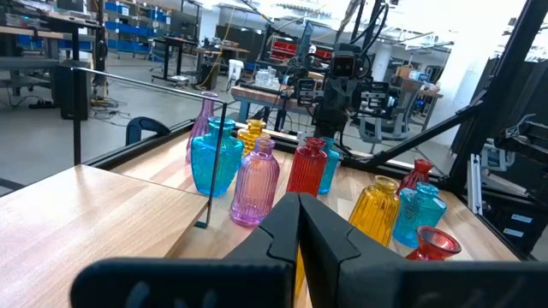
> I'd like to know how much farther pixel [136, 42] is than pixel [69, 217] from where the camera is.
That's about 13.9 feet.
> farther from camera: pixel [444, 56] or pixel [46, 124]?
Pixel [444, 56].
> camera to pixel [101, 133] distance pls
Approximately 9.4 feet.
